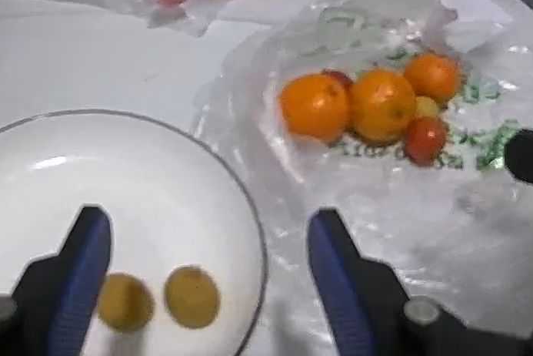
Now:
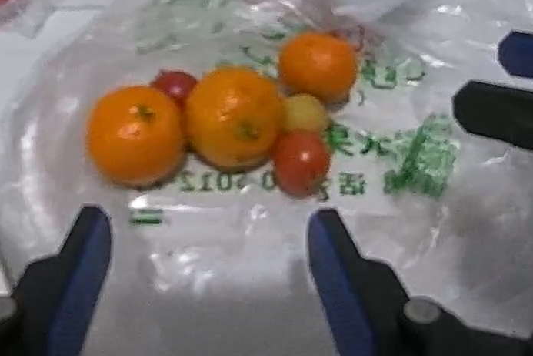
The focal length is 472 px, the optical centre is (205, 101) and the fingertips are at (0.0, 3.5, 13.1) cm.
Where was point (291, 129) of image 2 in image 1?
[420, 117]
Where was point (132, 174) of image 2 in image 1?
[316, 136]
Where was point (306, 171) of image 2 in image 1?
[433, 145]
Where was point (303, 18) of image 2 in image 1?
[425, 42]
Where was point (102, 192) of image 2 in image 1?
[291, 147]
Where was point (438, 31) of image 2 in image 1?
[510, 64]
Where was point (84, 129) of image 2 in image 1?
[277, 102]
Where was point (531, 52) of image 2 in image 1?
out of view
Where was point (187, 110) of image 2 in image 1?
[351, 96]
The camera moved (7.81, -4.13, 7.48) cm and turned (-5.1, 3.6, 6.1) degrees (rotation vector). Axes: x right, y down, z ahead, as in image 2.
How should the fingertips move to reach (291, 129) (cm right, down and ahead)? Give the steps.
Same point in image 1: (420, 117)
Lens distortion: too large to triangulate
Estimated depth ≈ 21.4 cm
Right of the camera = (x - centre x) * depth / focal length = (291 - 205) * 21.4 / 472 = 3.9 cm
Down from the camera = (y - centre y) * depth / focal length = (129 - 101) * 21.4 / 472 = 1.3 cm
Offset = (right, down, depth) - fingertips = (3.9, 1.3, 21.4) - (0.0, 3.5, 13.1) = (3.9, -2.2, 8.3) cm
Between the fingers? no
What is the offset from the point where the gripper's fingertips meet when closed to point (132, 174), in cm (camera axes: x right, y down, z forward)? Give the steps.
Same point in image 1: (316, 136)
Lens distortion: small
Without the rotation = (316, 136) rotated by (5.1, -3.6, -6.1) degrees = (286, 84)
Parallax in x = 286 - 132 = 154 px
Pixels from centre = 286 - 205 = 81 px
Depth = (focal length * move right - pixels from centre * move ahead) / parallax = (472 * 7.81 - 81 * 7.48) / 154 = (3686.32 - 605.88) / 154 = 3080.44 / 154 = 20.0 cm
Right of the camera = (x - centre x) * depth / focal length = (132 - 205) * 20.0 / 472 = -3.1 cm
Down from the camera = (y - centre y) * depth / focal length = (174 - 101) * 20.0 / 472 = 3.1 cm
Offset = (right, down, depth) - fingertips = (-3.1, 3.1, 20.0) - (0.0, 3.5, 13.1) = (-3.1, -0.4, 6.9) cm
Between the fingers? no
